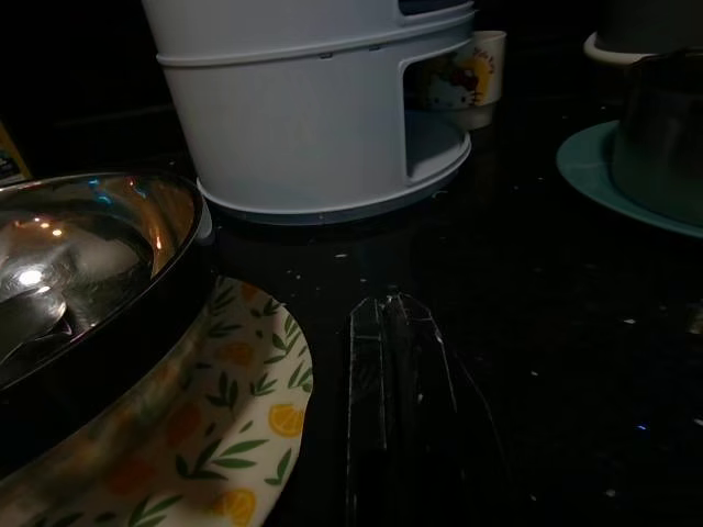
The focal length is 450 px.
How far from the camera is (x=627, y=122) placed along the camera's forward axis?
0.272m

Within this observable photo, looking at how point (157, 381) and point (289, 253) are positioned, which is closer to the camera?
point (157, 381)

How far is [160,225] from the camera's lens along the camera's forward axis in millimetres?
199

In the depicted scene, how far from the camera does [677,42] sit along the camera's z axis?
0.393 m

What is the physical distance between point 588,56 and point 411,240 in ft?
1.070

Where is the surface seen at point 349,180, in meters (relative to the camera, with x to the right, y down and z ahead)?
(-0.001, -0.049, 0.291)

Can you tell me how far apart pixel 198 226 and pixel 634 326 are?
18.8cm

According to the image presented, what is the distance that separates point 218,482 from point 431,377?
4.36 inches

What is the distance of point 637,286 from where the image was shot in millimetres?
217

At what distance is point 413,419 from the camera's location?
6.7 centimetres

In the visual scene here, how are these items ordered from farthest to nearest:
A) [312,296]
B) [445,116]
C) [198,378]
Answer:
1. [445,116]
2. [312,296]
3. [198,378]

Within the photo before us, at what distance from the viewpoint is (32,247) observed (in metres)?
0.207

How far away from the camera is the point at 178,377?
16.5 centimetres

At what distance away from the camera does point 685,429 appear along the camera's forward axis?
0.151m

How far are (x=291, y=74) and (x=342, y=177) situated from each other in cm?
6.9

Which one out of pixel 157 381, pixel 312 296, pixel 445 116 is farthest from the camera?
pixel 445 116

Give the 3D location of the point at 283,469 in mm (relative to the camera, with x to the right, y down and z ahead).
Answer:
(-23, 72, 149)

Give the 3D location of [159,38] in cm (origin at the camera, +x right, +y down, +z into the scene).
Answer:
(-12.1, -13.7, 28.1)

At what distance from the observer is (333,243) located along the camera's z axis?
0.942 ft

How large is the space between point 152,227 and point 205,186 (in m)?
0.140

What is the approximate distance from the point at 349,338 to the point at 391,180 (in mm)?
226

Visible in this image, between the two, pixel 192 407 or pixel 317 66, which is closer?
pixel 192 407
